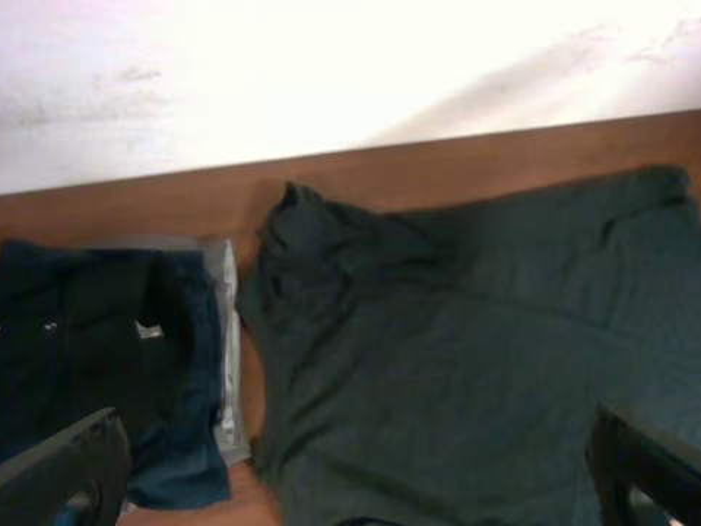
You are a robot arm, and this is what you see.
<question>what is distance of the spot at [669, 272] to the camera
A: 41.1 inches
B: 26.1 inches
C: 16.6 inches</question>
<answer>B</answer>
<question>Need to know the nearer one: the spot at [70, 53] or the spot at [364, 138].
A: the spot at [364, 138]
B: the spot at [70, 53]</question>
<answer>B</answer>
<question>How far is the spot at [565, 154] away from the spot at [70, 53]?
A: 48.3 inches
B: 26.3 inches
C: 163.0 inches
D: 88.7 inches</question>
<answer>B</answer>
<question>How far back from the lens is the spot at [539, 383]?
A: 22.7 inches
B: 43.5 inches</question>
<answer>A</answer>
